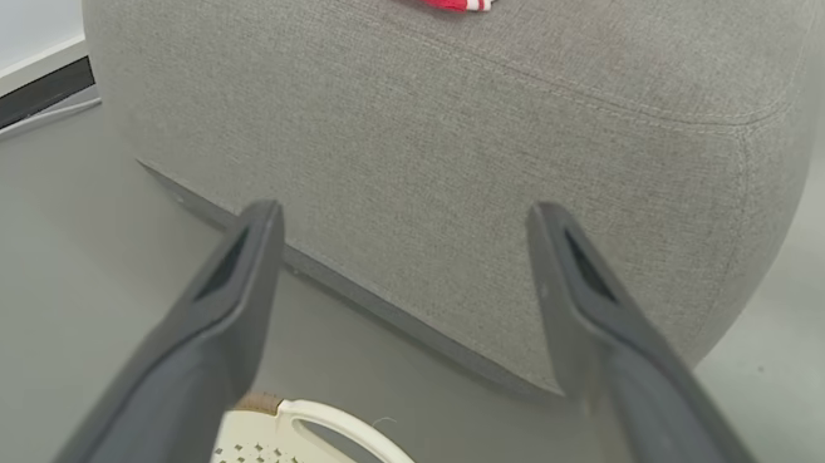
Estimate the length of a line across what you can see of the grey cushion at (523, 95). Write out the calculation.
Real size ~ 52.4 cm
Edges: (128, 143), (818, 60)
Size in the image = sqrt((818 - 128)**2 + (143 - 60)**2) = 695 px
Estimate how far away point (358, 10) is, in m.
0.369
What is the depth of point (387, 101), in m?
0.365
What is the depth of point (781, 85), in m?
0.337
